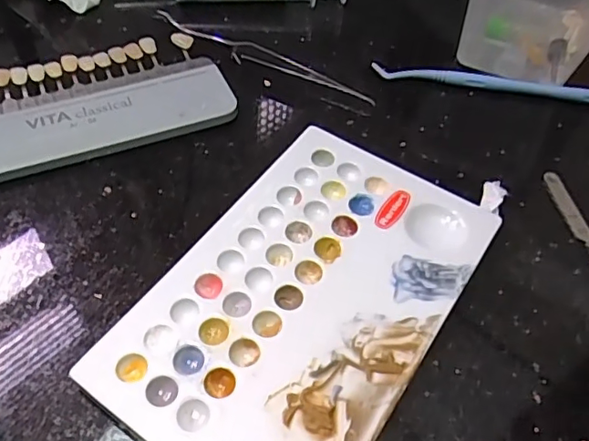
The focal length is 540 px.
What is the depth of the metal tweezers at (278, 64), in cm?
28.5
